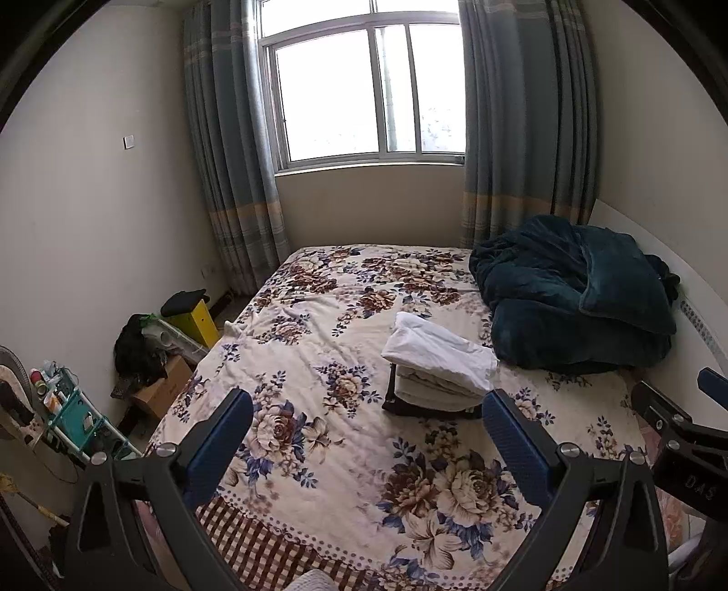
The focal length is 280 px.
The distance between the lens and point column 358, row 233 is 204.4 centimetres.
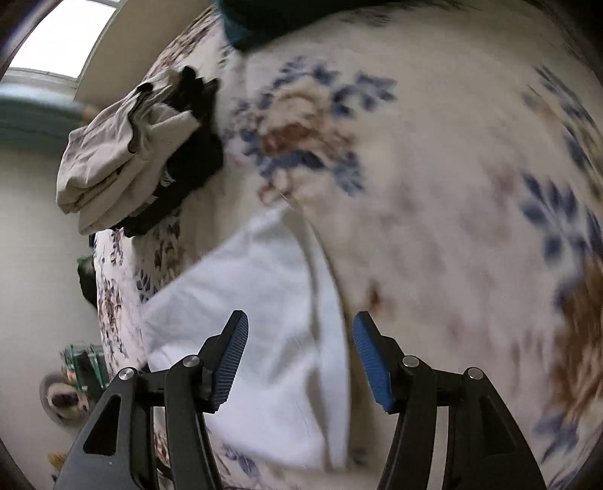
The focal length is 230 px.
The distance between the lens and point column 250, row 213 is 27.7 centimetres.
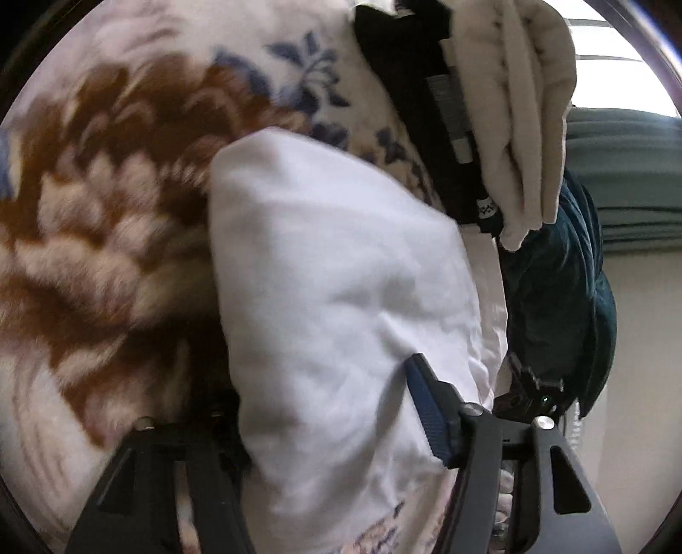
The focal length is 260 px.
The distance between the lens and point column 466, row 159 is 22.1 centimetres.
